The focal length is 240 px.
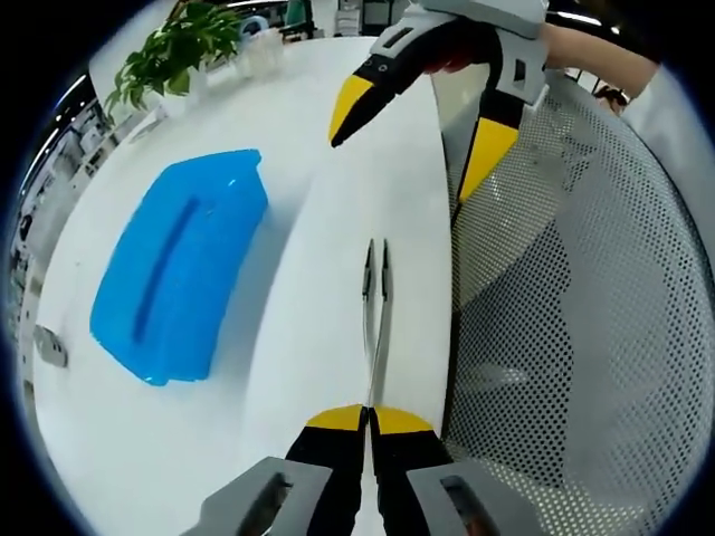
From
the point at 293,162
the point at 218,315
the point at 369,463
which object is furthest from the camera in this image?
the point at 293,162

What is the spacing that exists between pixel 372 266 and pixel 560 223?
0.16 meters

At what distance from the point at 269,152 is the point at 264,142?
3.1 cm

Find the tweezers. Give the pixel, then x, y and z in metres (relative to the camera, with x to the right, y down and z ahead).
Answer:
(382,317), at (0.008, 0.018, 0.151)

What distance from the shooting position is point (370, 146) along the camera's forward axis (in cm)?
22.0

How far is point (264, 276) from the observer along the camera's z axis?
0.16m

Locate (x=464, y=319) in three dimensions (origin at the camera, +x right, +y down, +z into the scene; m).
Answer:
(0.077, 0.024, 0.182)

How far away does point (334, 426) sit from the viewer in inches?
3.22

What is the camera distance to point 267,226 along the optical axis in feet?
0.58

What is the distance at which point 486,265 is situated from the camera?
18.1cm

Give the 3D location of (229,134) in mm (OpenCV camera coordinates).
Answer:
(-205, -227, 242)

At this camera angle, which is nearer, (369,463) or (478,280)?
(369,463)

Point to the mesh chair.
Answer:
[559, 336]

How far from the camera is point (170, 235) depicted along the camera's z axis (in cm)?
16.3

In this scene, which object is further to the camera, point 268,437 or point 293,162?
point 293,162

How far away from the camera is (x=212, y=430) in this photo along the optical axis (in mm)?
115

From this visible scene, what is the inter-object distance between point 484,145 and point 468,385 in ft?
0.52

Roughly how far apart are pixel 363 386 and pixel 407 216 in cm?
13.3

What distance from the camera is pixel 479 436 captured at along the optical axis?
0.14 meters
